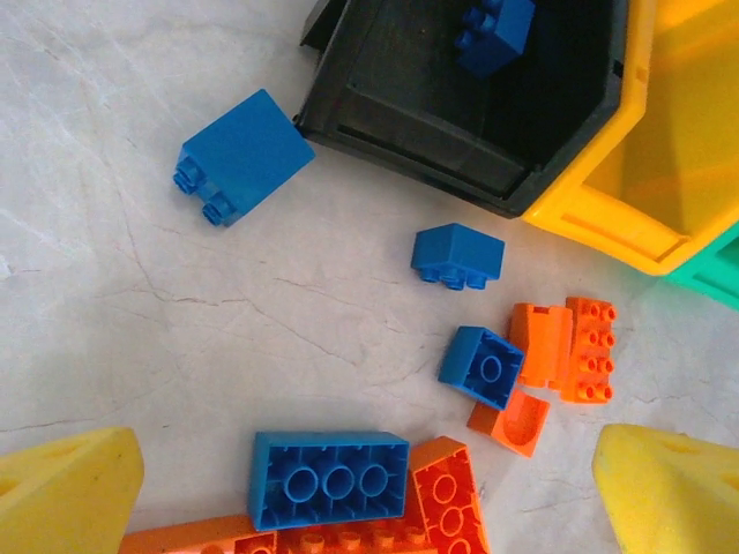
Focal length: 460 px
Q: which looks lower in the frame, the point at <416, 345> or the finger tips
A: the finger tips
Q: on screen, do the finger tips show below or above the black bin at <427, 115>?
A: below
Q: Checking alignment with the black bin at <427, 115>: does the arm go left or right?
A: right
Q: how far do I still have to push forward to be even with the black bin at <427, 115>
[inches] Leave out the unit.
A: 5.0
